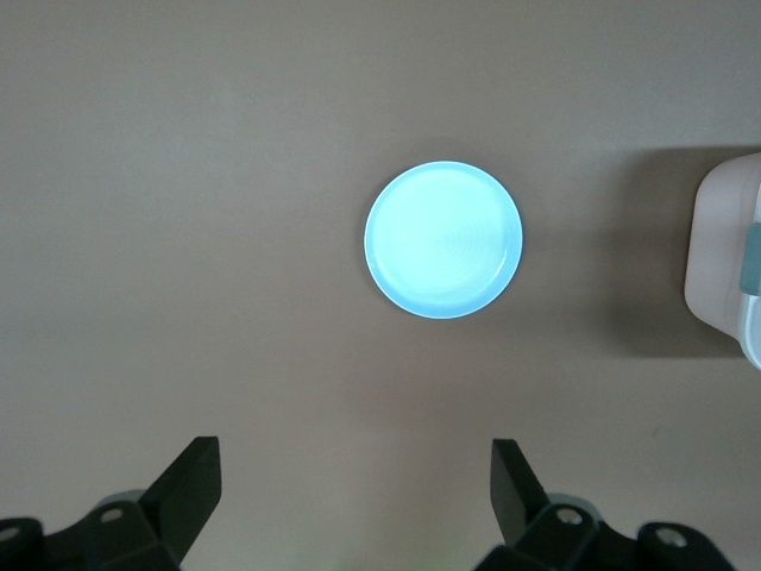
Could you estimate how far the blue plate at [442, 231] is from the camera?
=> I'd estimate 55.6 cm.
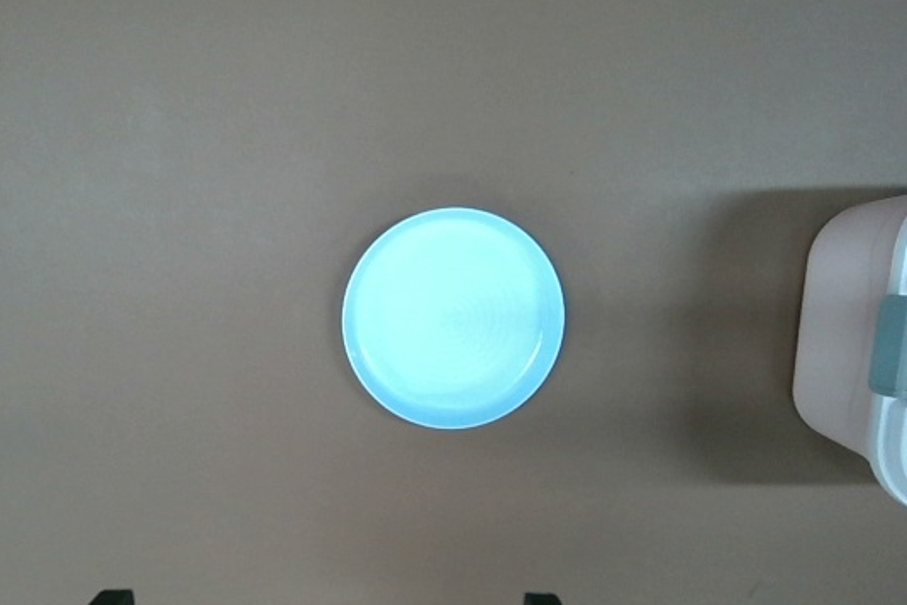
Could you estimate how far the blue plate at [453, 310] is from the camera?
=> I'd estimate 56.4 cm.
